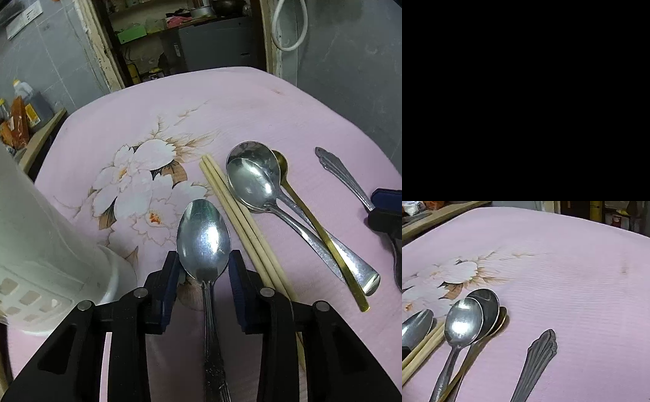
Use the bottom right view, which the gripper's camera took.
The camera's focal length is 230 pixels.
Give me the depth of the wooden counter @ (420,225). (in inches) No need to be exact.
Somewhere near 24 inches.
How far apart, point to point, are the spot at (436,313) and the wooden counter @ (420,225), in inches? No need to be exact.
Roughly 20 inches.
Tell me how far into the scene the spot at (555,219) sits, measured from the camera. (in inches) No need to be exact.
Approximately 17 inches.
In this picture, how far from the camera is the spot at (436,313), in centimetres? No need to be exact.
Roughly 22 centimetres.
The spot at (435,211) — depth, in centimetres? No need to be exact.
That's 77 centimetres.
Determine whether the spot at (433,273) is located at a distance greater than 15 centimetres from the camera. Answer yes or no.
Yes.
